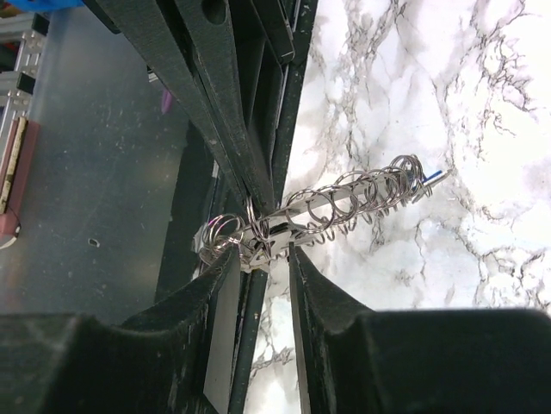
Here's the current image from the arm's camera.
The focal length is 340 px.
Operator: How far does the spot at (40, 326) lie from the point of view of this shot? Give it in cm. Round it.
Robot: I'd say 3 centimeters.
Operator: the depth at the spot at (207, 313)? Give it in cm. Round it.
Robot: It's roughly 8 centimeters from the lens.
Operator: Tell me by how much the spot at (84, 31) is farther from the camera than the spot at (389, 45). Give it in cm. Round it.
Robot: Around 22 centimeters deeper.
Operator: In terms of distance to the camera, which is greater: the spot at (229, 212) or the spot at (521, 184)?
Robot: Farther: the spot at (229, 212)
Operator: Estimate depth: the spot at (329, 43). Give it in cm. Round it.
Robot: About 39 centimeters.
